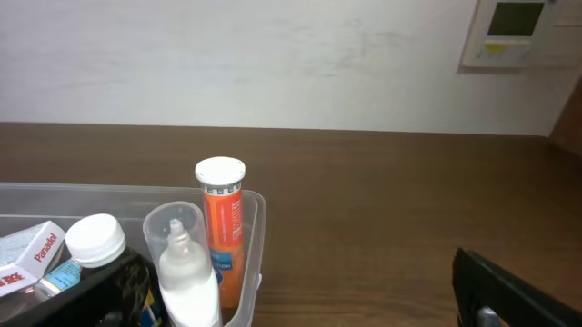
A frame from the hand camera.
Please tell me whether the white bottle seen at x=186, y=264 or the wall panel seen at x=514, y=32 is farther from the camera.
the wall panel
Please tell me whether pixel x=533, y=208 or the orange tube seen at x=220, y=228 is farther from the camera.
pixel x=533, y=208
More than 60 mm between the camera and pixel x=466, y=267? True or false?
true
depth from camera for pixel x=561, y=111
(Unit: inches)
23.4 in
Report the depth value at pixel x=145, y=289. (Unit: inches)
3.4 in
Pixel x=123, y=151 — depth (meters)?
0.524 m
